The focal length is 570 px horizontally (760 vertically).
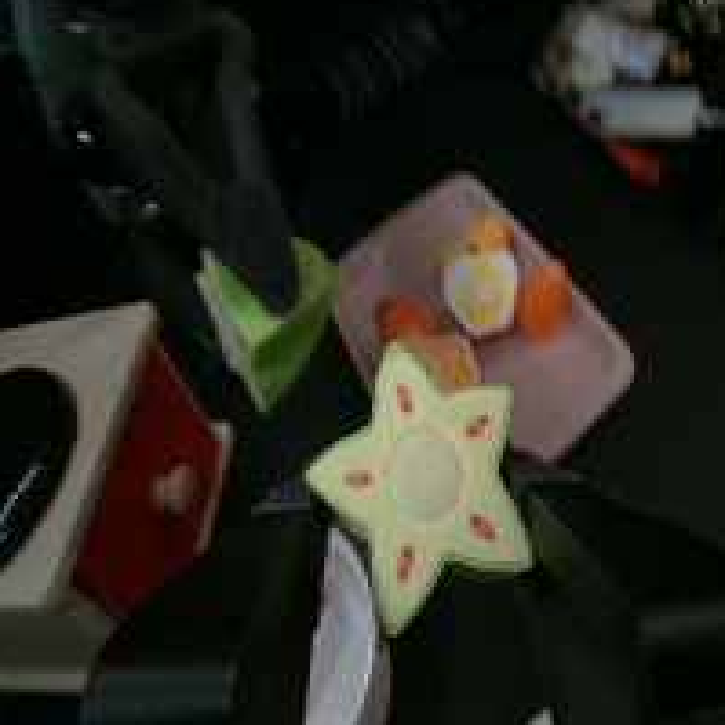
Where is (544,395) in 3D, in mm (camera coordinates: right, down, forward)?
(116, 16, 358)

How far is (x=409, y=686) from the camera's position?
30.4 centimetres

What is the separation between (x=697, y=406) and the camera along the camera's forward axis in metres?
0.321

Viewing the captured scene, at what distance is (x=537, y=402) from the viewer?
1.172 ft

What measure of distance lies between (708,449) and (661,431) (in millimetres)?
26

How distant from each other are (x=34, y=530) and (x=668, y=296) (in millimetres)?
383

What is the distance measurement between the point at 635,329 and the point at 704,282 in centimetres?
5.1

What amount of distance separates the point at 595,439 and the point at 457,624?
0.117 meters

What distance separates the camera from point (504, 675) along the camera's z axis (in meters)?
0.290

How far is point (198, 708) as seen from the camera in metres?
0.070

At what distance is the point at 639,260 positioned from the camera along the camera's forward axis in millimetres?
381

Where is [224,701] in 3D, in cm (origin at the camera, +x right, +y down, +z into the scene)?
(-1.7, 3.1, 6.9)

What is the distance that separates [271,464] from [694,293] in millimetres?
296

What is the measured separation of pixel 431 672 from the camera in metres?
0.303

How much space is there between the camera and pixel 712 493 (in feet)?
0.974

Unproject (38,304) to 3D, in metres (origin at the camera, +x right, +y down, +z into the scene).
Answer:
(-0.334, -0.045, 0.610)

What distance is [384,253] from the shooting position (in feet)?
1.534

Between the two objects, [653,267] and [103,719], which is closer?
[103,719]

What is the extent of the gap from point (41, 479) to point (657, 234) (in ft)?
1.294

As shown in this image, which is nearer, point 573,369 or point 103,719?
point 103,719
